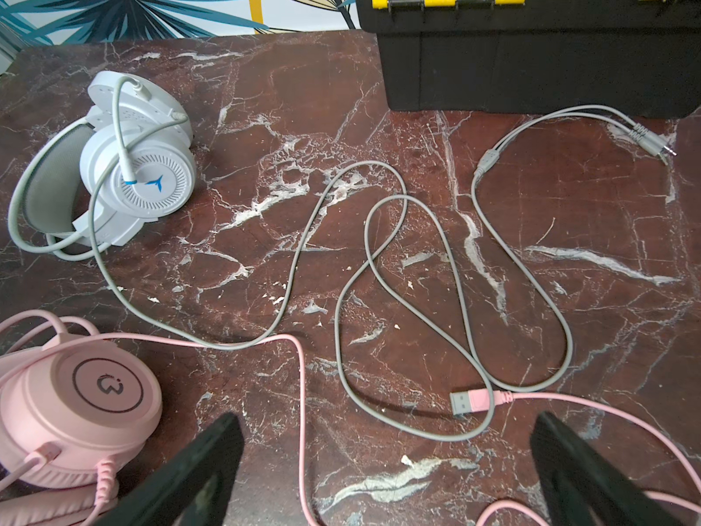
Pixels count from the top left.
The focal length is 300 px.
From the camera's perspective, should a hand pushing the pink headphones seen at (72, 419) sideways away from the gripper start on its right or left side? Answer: right
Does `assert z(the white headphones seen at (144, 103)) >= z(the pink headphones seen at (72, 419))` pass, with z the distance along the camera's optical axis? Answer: yes
